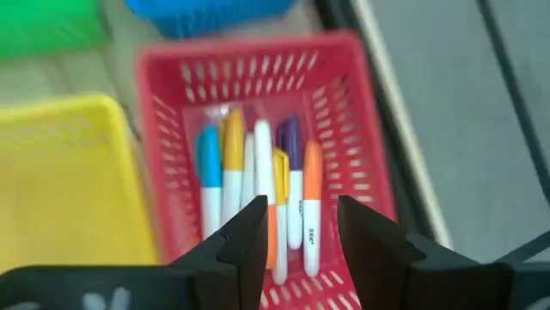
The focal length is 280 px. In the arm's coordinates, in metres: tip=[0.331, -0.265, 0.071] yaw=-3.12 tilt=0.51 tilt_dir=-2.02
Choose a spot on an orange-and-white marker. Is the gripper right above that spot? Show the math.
Orange-and-white marker: at (314, 156)
Going straight down, the gripper lands at: (265, 194)
Offset right in the image ≈ 0.032 m
Offset up in the image ≈ 0.025 m
Image right, in the arm's axes = (cos(yaw), sin(yaw)) = (cos(-3.12), sin(-3.12)) = (-1.000, -0.022)
Image up, in the arm's axes = (-sin(yaw), cos(yaw)) = (0.022, -1.000)
Move = offset right * image right + offset up * image up = 0.032 * (-1.000, -0.022) + 0.025 * (0.022, -1.000) = (-0.031, -0.026) m
New position = tip + move = (0.331, -0.265) + (-0.031, -0.026) = (0.300, -0.291) m
Distance to move = sqrt((-0.031)^2 + (-0.026)^2) = 0.040 m
Lined up (within 0.02 m)? 0.040 >= 0.02, so no
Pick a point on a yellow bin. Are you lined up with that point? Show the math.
Yellow bin: at (75, 220)
Going straight down, the gripper lands at: (265, 194)
Offset right in the image ≈ -0.110 m
Offset up in the image ≈ -0.015 m
Image right, in the arm's axes = (cos(yaw), sin(yaw)) = (cos(-3.12), sin(-3.12)) = (-1.000, -0.022)
Image up, in the arm's axes = (-sin(yaw), cos(yaw)) = (0.022, -1.000)
Move = offset right * image right + offset up * image up = -0.110 * (-1.000, -0.022) + (-0.015) * (0.022, -1.000) = (0.110, 0.017) m
New position = tip + move = (0.331, -0.265) + (0.110, 0.017) = (0.441, -0.248) m
Distance to move = sqrt(0.110^2 + 0.017^2) = 0.111 m
Lined up (within 0.02 m)? 0.111 >= 0.02, so no
